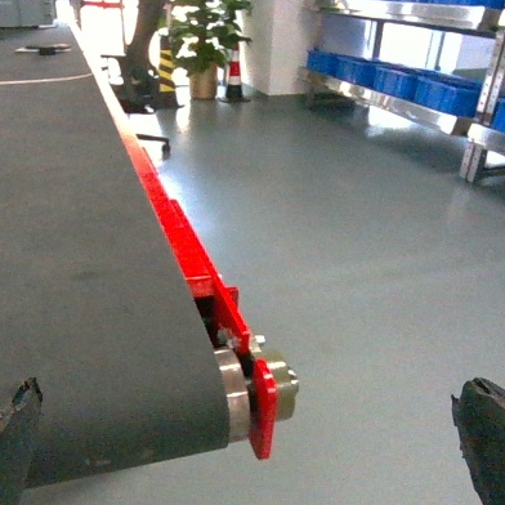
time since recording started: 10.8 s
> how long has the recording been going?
10.8 s
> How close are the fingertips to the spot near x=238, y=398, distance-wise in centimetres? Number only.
35.0
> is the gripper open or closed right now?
It's open, with its two fingers far apart at the left and right edges.
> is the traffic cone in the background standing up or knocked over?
The cone is standing upright on the floor.
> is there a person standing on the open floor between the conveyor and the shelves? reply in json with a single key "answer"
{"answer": "no"}
